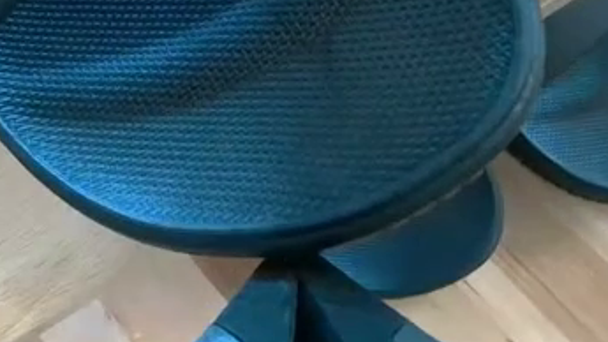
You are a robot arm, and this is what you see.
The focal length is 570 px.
**Need depth of the surface at <0, 90> from the camera.**
4.3 inches

**Judging by depth only, is the surface at <9, 73> nearer to the viewer than the surface at <311, 282>?**
no

**Check: the surface at <376, 18> nearer than 2 inches to camera?**
no

**Please verify whether the lens is less than 7.4 inches from the surface at <305, 251>.**
yes

